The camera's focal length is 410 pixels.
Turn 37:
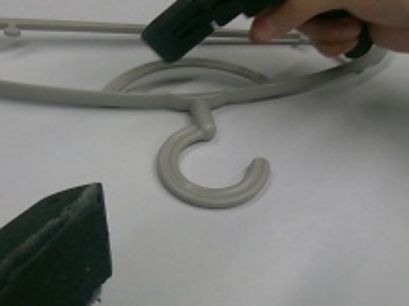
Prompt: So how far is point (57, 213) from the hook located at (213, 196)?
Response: Roughly 0.156 metres.

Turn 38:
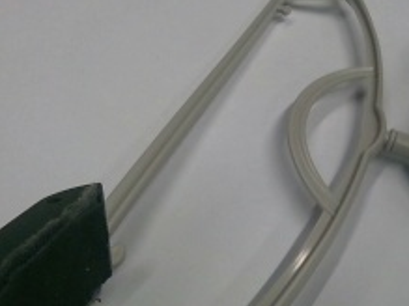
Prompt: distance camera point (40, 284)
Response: Around 0.069 metres.

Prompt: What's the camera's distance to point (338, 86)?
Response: Its depth is about 0.263 metres.

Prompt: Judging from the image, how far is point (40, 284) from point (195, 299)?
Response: roughly 0.106 metres

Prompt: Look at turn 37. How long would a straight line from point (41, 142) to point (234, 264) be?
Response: I get 0.139 metres.

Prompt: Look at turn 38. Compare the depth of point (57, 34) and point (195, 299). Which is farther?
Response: That would be point (57, 34).

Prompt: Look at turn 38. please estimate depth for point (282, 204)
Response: 0.198 metres, roughly.

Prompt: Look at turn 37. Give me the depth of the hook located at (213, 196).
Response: It's roughly 0.231 metres from the lens.

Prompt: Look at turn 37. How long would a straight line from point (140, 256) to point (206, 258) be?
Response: I get 0.032 metres.

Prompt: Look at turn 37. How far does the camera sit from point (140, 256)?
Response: About 0.205 metres from the camera.

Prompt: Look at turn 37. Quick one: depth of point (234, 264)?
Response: Approximately 0.203 metres.

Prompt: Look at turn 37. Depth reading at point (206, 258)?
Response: Around 0.205 metres.

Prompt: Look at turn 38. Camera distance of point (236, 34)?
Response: It's roughly 0.298 metres from the lens.

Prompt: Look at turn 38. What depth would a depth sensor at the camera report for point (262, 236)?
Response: About 0.185 metres from the camera.

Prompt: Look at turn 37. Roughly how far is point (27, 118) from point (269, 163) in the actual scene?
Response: Around 0.155 metres.

